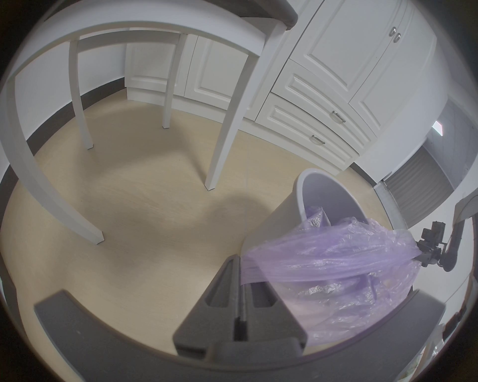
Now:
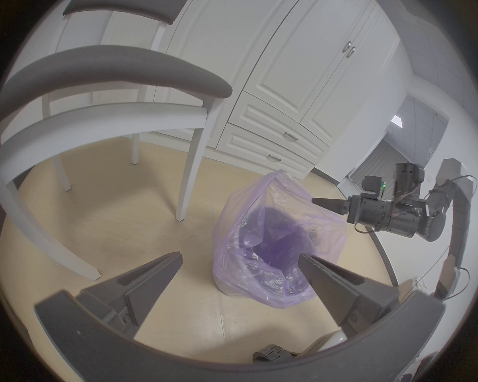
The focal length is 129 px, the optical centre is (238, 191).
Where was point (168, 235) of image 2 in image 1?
[194, 203]
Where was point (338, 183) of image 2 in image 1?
[375, 184]
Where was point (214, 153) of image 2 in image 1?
[252, 127]
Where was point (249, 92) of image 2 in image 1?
[296, 61]
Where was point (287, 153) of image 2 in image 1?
[332, 136]
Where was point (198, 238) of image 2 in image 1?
[228, 212]
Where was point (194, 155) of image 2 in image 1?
[242, 94]
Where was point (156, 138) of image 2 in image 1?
[191, 106]
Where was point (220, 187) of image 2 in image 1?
[257, 161]
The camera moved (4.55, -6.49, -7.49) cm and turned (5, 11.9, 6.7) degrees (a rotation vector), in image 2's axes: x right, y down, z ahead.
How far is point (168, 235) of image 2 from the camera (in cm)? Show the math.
Same point in image 1: (194, 203)
Lens distortion: too large to triangulate
Depth ~ 38.5 cm
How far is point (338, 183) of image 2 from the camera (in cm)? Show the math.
Same point in image 1: (375, 184)
Lens distortion: too large to triangulate
Depth ~ 213.5 cm
